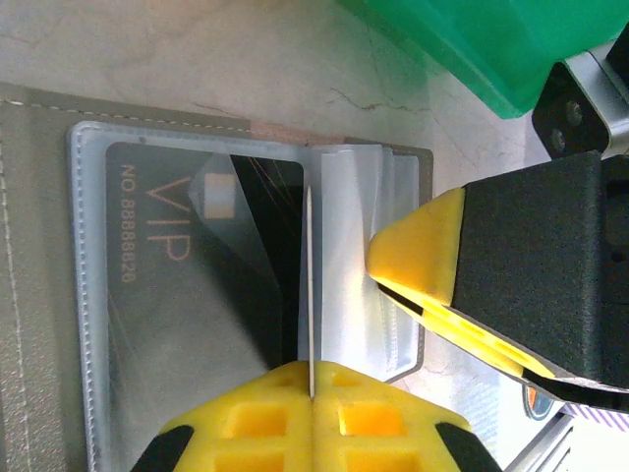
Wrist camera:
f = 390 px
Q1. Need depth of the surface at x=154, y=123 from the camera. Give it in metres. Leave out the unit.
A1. 0.092

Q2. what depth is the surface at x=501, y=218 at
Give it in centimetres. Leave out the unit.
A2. 10.3

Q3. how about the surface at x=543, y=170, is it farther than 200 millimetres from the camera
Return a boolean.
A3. False

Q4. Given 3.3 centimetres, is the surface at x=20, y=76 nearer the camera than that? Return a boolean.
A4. False

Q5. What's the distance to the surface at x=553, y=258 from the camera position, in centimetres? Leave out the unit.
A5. 9.5

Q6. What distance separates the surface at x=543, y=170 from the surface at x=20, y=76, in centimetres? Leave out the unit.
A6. 12.3

